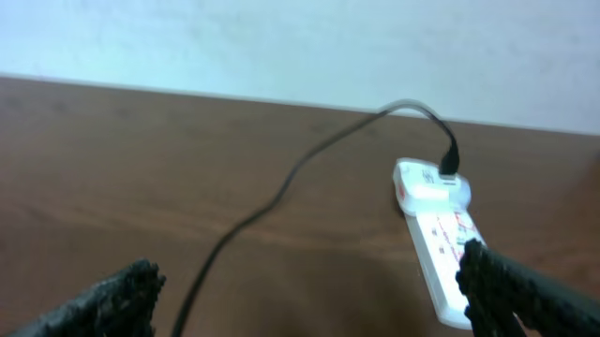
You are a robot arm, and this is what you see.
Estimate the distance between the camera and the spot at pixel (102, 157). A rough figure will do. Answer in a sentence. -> From the viewpoint of this photo, the spot at pixel (102, 157) is 41 centimeters away.
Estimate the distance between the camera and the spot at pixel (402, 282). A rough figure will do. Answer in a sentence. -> From the viewpoint of this photo, the spot at pixel (402, 282) is 28 centimeters away.
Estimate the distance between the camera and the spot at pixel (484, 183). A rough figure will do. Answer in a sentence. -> From the viewpoint of this photo, the spot at pixel (484, 183) is 42 centimeters away.
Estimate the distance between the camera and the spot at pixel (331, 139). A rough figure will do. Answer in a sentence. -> From the viewpoint of this photo, the spot at pixel (331, 139) is 49 centimeters away.
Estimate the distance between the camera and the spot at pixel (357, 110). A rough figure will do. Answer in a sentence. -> From the viewpoint of this photo, the spot at pixel (357, 110) is 59 centimeters away.
